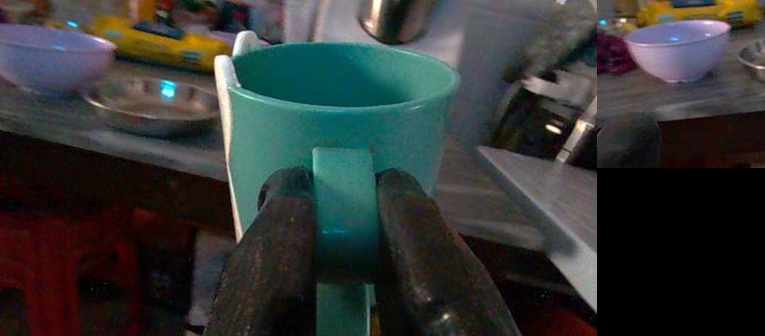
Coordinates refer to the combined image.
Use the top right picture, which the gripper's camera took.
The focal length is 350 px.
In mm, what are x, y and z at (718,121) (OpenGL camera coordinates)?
(45, -45, -415)

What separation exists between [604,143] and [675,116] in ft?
1.099

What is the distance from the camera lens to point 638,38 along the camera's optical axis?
0.512 metres

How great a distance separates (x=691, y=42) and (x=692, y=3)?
0.325m

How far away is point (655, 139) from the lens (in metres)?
0.097

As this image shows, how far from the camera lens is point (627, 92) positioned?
1.576ft

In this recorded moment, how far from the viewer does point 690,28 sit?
0.540 metres

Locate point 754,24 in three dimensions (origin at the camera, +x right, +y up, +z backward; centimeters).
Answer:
(16.0, 13.0, -75.3)

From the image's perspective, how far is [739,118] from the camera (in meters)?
0.410

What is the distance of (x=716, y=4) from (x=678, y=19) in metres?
0.089

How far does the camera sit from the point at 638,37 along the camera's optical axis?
1.687ft

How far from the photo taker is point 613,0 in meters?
0.980

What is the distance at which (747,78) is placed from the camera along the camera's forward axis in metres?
0.457
